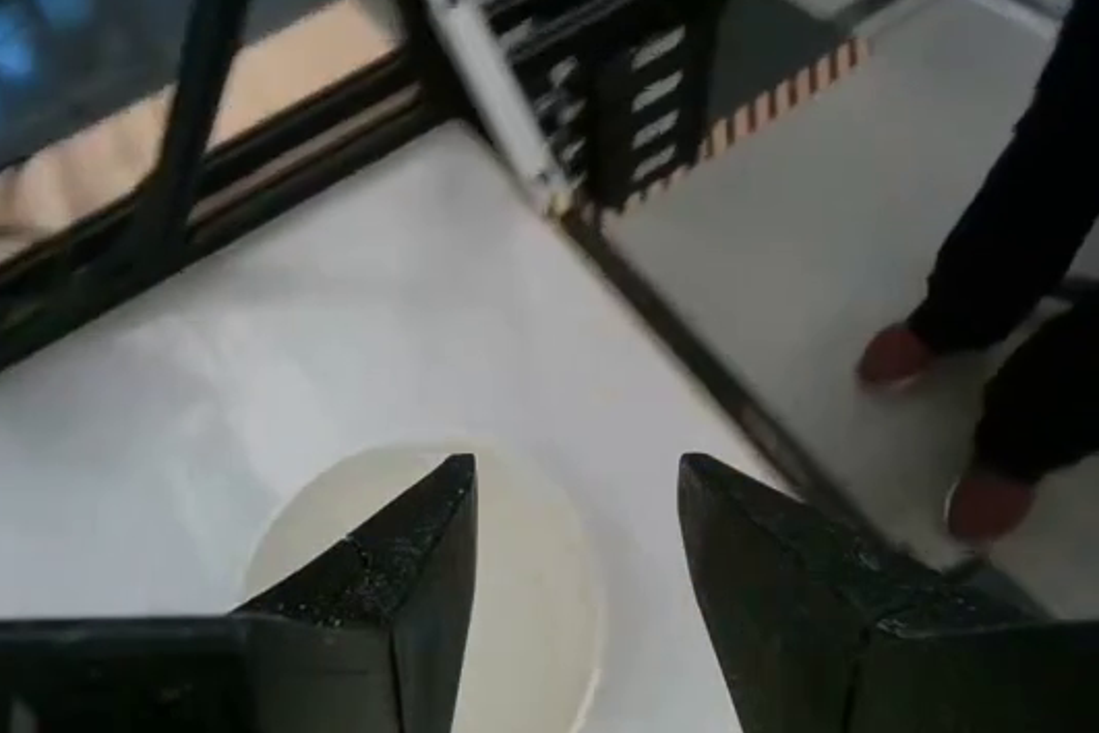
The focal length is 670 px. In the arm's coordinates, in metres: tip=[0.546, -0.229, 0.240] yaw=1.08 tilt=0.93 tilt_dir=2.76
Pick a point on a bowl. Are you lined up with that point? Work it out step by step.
Bowl: pixel (512, 570)
Spot straight below the gripper: (621, 683)
Gap right in the picture: about -0.049 m
Gap up in the picture: about 0.051 m
Picture right, in the arm's axes = (cos(yaw), sin(yaw)) = (cos(1.08), sin(1.08)) = (0.471, 0.882)
Picture up, in the arm's axes = (-sin(yaw), cos(yaw)) = (-0.882, 0.471)
Move = gap right * picture right + gap up * picture up = -0.049 * (0.471, 0.882) + 0.051 * (-0.882, 0.471) = (-0.068, -0.019) m
Target = tip + move = (0.546, -0.229) + (-0.068, -0.019) = (0.478, -0.248) m
Length of the move = sqrt((-0.068)^2 + (-0.019)^2) = 0.071 m
Lined up (within 0.02 m)? 0.071 >= 0.02, so no
